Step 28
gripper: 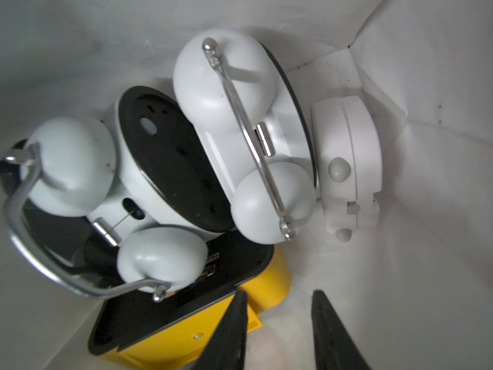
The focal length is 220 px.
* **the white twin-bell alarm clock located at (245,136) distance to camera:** 10.2 centimeters
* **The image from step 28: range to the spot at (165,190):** 13.3 centimeters
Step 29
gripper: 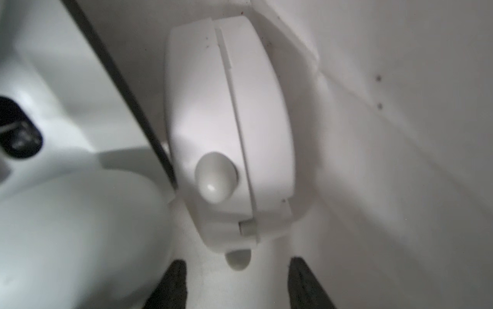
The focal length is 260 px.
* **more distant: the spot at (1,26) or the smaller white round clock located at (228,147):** the smaller white round clock located at (228,147)
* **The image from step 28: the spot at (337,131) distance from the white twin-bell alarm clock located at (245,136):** 7.8 centimeters
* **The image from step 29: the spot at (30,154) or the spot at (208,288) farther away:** the spot at (208,288)
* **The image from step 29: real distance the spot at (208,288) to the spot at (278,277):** 4.6 centimeters
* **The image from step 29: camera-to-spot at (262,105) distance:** 10.2 centimeters
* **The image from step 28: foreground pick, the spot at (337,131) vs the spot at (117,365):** the spot at (337,131)
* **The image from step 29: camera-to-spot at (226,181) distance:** 9.8 centimeters
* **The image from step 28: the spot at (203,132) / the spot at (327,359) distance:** 10.5 centimeters
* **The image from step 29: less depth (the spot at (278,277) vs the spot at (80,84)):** the spot at (80,84)
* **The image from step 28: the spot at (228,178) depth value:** 12.8 centimeters
